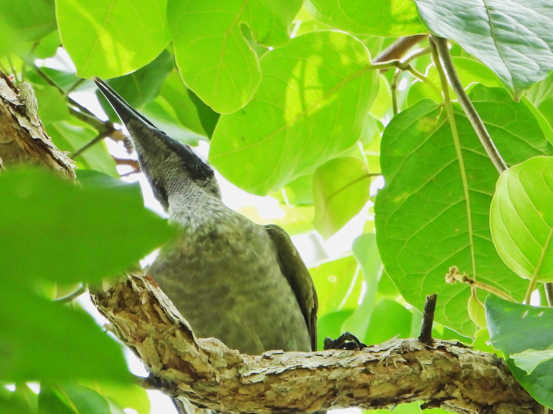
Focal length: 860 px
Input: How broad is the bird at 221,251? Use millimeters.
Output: 78 millimetres
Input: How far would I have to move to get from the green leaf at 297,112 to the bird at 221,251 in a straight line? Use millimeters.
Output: 103 millimetres
